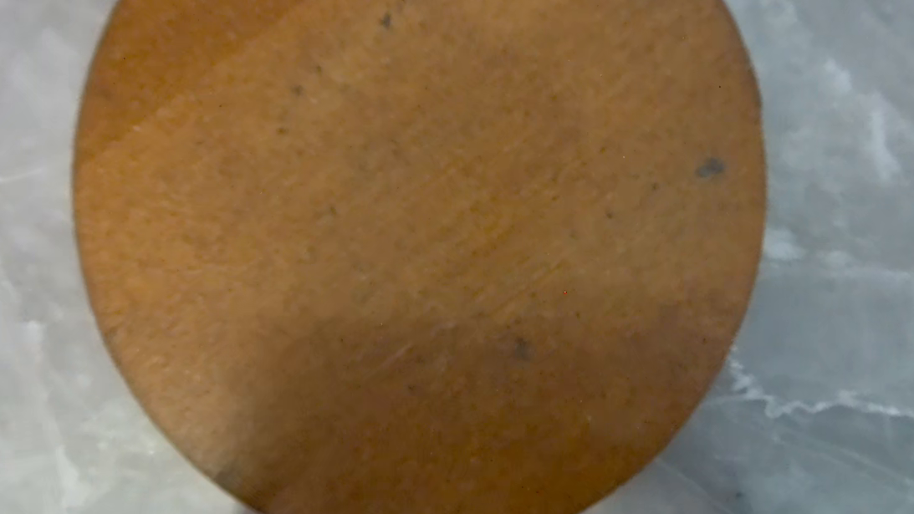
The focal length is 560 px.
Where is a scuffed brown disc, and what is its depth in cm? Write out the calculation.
Pixel: (420, 139)
Edge pixels: (75, 184), (764, 184)
Apparent size = 764 - 75 = 689 px
Actual size ≈ 11.0 cm
Distance from the camera = focal length * actual size / apparent size = 560 * 11.0 / 689 = 8.9 cm
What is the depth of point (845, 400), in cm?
10.3
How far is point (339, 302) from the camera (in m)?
0.09
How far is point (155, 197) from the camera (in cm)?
9.0
